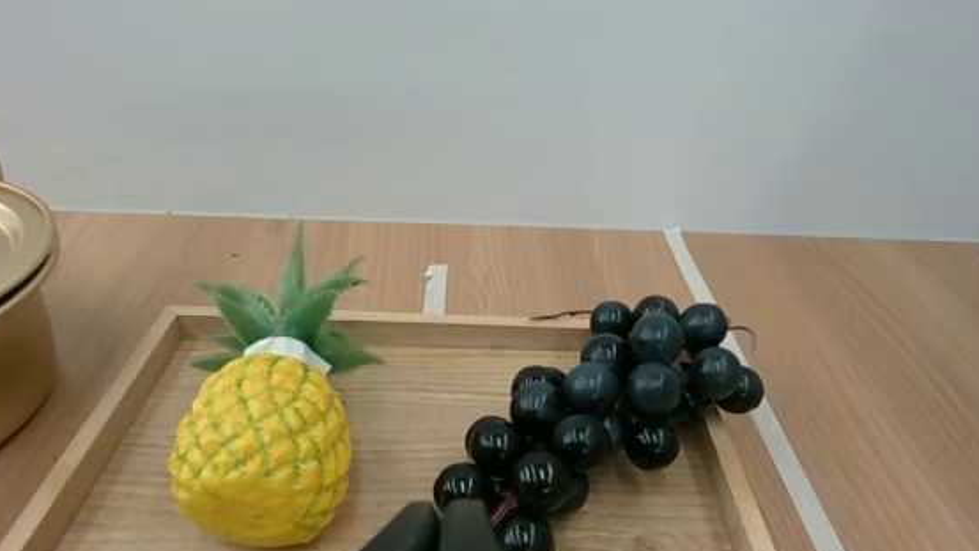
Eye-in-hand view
If the arm is centered on the grapes at (x=599, y=399) and needs to be centered on the pineapple, does it move left or right in the camera view?
Answer:
left
If the pineapple and the grapes at (x=599, y=399) were accidentally swapped, on which side of the grapes at (x=599, y=399) would the pineapple then be, left or right?
Answer:
right
